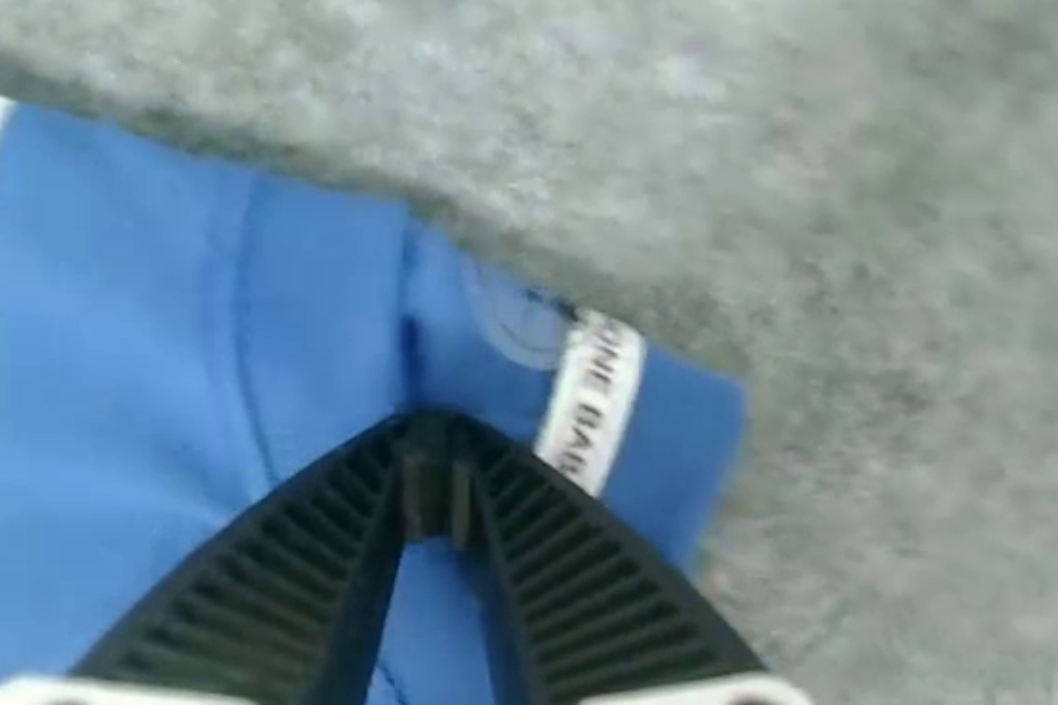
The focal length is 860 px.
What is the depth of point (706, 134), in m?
0.121
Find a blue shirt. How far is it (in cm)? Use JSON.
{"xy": [132, 328], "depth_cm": 11.6}
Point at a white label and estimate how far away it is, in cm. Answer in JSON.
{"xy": [586, 423], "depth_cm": 12.4}
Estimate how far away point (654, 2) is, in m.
0.114
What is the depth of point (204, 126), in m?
0.115
